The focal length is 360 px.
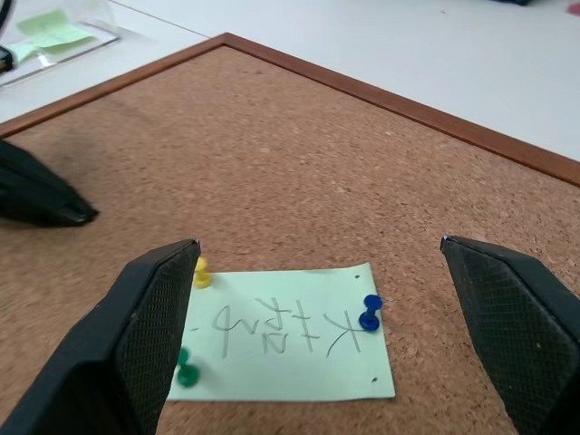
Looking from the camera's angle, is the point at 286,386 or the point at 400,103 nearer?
the point at 286,386

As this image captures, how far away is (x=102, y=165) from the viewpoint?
212 mm

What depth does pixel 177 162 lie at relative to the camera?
0.689 feet

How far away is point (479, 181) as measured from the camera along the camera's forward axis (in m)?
0.185

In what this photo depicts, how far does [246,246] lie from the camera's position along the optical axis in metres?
0.165

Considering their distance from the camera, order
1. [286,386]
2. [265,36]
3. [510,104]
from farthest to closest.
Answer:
[265,36]
[510,104]
[286,386]

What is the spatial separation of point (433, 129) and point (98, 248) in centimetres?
20.0

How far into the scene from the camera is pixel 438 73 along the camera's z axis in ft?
0.937

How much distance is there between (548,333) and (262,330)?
9.6 centimetres

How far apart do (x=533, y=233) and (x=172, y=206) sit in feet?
0.572

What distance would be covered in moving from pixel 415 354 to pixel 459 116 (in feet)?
0.589

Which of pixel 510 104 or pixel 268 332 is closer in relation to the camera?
pixel 268 332

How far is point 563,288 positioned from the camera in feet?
0.221

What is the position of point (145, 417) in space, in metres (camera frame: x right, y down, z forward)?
(-0.026, 0.038, 0.065)

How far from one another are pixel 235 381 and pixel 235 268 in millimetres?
48

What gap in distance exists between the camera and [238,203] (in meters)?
0.184

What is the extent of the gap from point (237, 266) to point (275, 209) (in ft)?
0.122

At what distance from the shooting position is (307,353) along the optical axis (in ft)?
0.422

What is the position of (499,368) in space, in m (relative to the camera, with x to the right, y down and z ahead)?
(0.045, 0.032, 0.074)

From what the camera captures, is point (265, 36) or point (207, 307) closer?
point (207, 307)

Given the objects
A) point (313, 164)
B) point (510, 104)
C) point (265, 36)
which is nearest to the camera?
point (313, 164)

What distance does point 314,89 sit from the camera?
26.0cm

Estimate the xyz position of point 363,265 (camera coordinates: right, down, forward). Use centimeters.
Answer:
(3.3, 2.1, 15.2)
